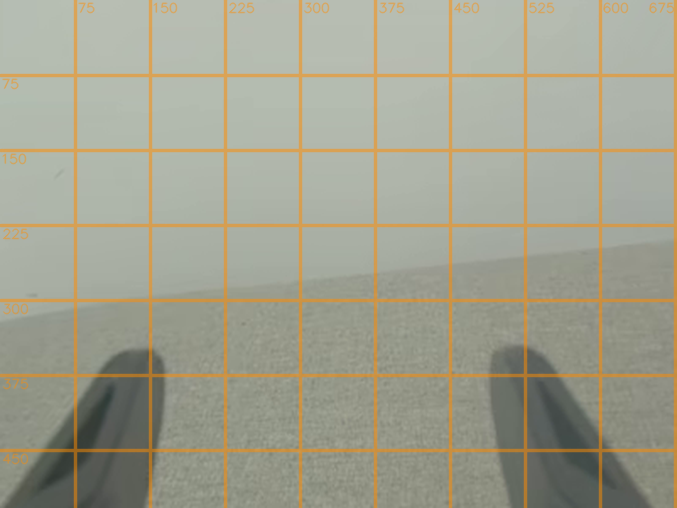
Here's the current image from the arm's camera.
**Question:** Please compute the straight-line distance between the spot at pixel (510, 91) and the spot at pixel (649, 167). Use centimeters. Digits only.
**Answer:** 13.1

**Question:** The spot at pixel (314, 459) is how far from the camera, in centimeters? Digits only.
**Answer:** 34.4

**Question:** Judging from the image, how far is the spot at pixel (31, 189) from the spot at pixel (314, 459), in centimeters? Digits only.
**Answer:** 50.6

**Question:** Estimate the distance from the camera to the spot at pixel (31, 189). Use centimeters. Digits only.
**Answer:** 75.1

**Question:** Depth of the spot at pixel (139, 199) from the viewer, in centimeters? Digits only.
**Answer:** 74.4

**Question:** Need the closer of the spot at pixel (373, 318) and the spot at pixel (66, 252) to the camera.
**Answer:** spot at pixel (373, 318)

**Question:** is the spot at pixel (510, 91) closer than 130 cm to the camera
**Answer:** yep

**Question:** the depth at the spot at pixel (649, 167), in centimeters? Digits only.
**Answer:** 68.0

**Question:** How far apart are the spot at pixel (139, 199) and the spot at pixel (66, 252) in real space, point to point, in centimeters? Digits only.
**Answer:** 9.3

